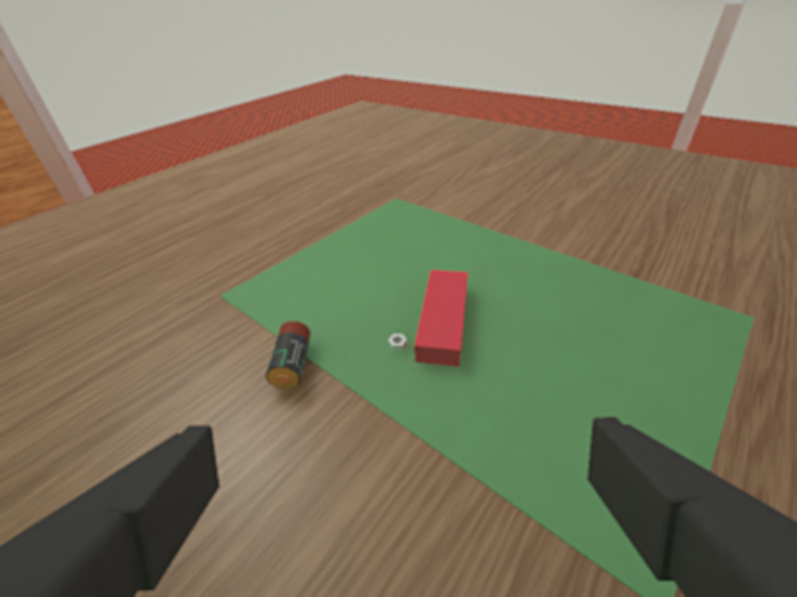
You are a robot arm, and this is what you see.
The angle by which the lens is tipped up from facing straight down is 51°.
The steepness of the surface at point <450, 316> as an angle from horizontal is 0°.
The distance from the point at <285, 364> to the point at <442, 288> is 15.3 cm.
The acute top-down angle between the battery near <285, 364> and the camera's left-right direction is 89°.
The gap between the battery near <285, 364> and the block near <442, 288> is 8.6 cm.
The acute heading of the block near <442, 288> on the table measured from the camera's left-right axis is 79°.
